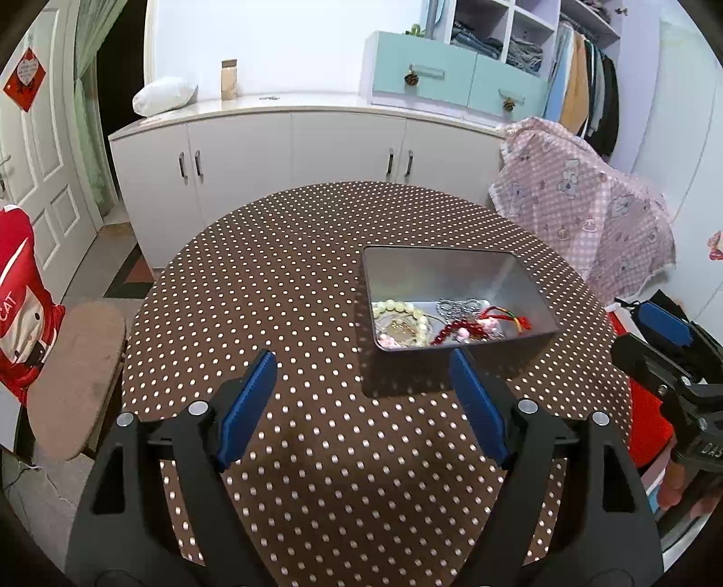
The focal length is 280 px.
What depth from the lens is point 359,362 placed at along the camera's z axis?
8.15 inches

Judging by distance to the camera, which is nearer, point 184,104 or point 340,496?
point 340,496

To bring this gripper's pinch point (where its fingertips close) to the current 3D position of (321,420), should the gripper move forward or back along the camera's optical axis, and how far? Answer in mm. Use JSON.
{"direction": "forward", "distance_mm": 41}

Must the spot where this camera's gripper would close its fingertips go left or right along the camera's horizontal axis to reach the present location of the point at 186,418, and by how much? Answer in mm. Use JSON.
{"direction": "left", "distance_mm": 51}

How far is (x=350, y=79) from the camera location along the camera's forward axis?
1.04 m

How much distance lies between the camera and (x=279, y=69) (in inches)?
37.91

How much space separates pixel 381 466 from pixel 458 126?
99.1 cm

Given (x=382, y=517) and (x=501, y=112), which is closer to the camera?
(x=382, y=517)

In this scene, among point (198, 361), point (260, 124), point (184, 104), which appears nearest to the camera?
point (198, 361)

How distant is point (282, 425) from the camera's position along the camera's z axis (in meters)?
0.16

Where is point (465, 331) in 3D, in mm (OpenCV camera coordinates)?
(88, 44, 227)

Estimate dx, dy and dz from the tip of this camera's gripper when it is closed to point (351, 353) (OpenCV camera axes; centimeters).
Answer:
(-0.9, 2.3, 8.3)

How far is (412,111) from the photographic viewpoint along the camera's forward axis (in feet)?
2.68

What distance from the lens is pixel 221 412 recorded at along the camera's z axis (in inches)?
2.75

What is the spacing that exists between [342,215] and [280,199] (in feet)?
0.32

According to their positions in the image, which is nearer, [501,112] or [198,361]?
[198,361]

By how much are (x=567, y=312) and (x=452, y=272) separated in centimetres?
17.9

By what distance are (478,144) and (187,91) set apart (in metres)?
1.27

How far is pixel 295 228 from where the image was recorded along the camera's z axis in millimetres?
332

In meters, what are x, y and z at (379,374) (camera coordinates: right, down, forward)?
(0.010, 0.057, 0.163)

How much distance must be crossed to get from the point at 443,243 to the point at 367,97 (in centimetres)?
82.7

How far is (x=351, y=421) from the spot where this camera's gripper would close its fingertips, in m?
0.08

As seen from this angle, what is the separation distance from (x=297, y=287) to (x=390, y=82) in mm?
876

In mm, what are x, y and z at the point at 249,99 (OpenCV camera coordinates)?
(-460, -731, 891)

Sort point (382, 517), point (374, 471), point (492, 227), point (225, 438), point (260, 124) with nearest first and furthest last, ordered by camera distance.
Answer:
point (225, 438) → point (382, 517) → point (374, 471) → point (492, 227) → point (260, 124)

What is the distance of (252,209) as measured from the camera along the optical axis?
355 mm

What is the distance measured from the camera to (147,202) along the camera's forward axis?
33.36 inches
